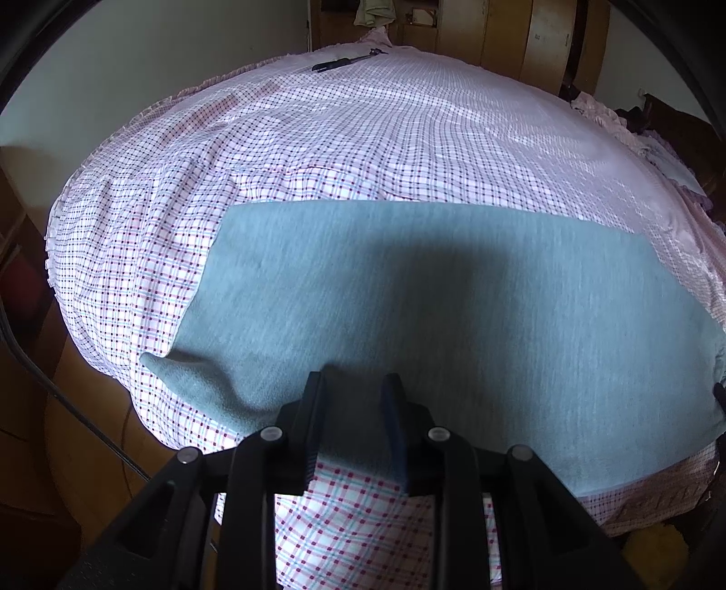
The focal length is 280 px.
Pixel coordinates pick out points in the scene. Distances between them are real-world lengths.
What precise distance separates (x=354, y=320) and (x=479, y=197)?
0.135m

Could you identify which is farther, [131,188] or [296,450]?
[131,188]

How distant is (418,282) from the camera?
0.146m

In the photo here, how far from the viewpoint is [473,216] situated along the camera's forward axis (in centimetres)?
16.2

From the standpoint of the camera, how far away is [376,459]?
106mm

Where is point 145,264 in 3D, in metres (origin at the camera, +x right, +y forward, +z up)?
(-0.148, 0.158, 0.032)

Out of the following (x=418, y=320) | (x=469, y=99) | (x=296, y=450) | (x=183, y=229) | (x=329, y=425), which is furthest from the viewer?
(x=469, y=99)

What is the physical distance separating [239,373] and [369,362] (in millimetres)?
67

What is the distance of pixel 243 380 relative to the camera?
0.132 meters

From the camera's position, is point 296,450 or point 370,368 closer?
point 296,450

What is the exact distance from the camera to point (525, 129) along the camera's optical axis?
29.3 centimetres

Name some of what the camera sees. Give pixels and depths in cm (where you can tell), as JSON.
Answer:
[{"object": "wooden floor", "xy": [91, 408]}, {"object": "pink checked sheet", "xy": [363, 135], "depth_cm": 21.9}]

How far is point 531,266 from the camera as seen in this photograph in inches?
5.71

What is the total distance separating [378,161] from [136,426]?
0.802 metres

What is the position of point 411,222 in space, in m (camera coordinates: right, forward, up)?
(0.036, 0.163, 0.054)

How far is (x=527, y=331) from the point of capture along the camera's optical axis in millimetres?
129

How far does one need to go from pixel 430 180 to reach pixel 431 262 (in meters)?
0.078

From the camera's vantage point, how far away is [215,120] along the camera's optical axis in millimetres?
271
